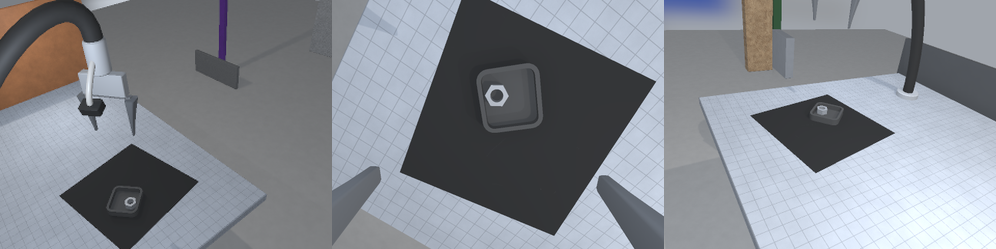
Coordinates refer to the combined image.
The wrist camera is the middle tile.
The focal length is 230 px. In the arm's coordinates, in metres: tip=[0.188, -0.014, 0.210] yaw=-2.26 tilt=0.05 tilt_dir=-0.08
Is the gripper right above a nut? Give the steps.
Nut: at (496, 102)
Going straight down, the gripper lands at: (497, 95)
Gap right in the image ≈ 0.001 m
Gap up in the image ≈ -0.009 m
Image right, in the arm's axes = (cos(yaw), sin(yaw)) = (cos(-2.26), sin(-2.26)) = (-0.636, -0.772)
Image up, in the arm's axes = (-sin(yaw), cos(yaw)) = (0.772, -0.636)
Move = gap right * image right + gap up * image up = 0.001 * (-0.636, -0.772) + (-0.009) * (0.772, -0.636) = (-0.008, 0.005) m
Target = tip + move = (0.188, -0.014) + (-0.008, 0.005) = (0.180, -0.009) m
Distance to move = sqrt((-0.008)^2 + 0.005^2) = 0.009 m
Lined up (within 0.02 m)? 0.009 < 0.02, so yes
